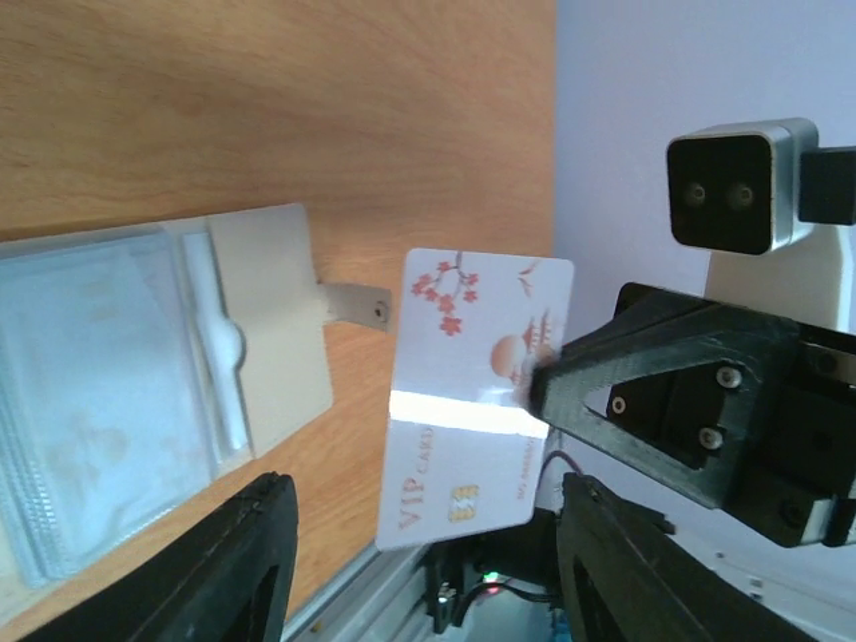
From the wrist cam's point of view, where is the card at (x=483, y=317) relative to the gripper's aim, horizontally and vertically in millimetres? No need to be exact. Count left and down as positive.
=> (-15, -10)
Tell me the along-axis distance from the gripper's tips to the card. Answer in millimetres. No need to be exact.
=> 58
